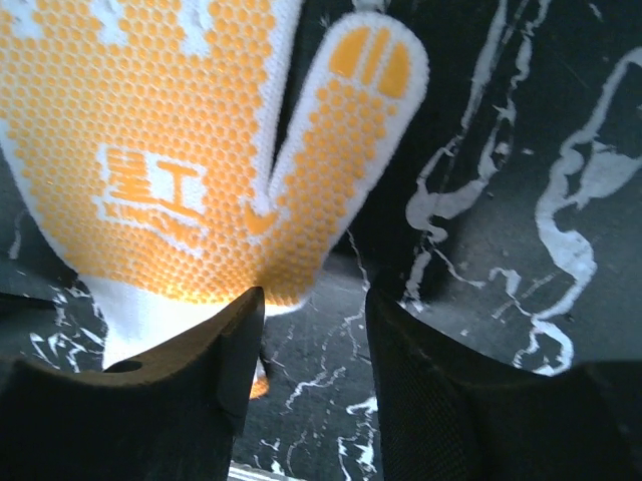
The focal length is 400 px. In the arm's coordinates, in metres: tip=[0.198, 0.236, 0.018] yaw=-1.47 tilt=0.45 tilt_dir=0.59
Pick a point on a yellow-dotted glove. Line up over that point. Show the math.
Yellow-dotted glove: at (141, 104)
Going straight down, the gripper lands at: (318, 287)
Error right in the picture ≈ -0.056 m
Error up in the picture ≈ 0.068 m
Picture right, in the arm's axes = (cos(yaw), sin(yaw)) = (cos(-1.47), sin(-1.47)) = (0.101, -0.995)
Picture up, in the arm's axes = (-sin(yaw), cos(yaw)) = (0.995, 0.101)
Move = error right × picture right + error up × picture up = -0.056 × (0.101, -0.995) + 0.068 × (0.995, 0.101) = (0.062, 0.063) m
New position = tip + move = (0.198, 0.236) + (0.062, 0.063) = (0.260, 0.299) m
Length of the move = √(0.062² + 0.063²) = 0.088 m
Lined up already (within 0.02 m)? 0.088 ≥ 0.02, so no
